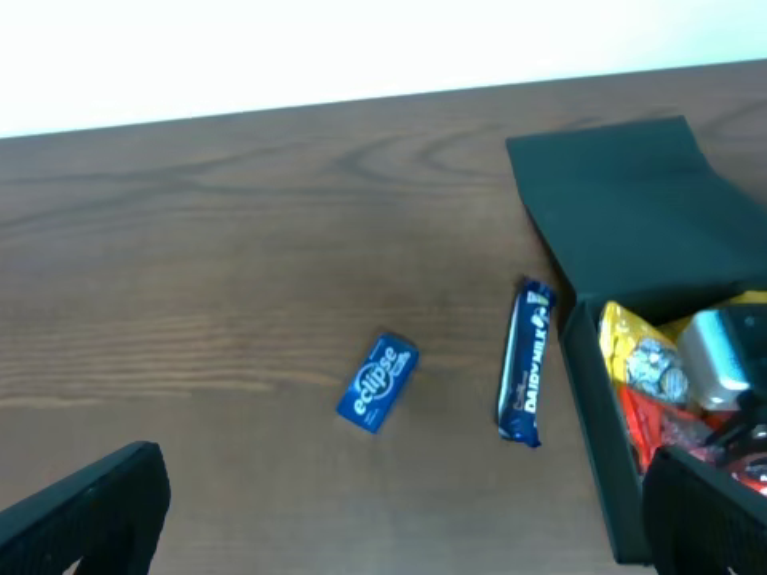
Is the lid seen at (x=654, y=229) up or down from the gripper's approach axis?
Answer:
Down
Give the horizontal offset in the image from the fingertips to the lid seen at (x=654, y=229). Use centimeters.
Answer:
22.9 centimeters to the right
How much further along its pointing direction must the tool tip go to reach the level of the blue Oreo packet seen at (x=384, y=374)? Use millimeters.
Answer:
Roughly 290 millimeters
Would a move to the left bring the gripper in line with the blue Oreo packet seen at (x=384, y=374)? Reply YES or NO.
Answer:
YES
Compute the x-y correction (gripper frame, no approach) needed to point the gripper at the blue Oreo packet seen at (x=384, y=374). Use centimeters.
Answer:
1.3 centimeters to the left, 18.5 centimeters down
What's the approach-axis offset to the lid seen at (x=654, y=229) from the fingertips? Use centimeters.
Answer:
Roughly 37.2 centimeters
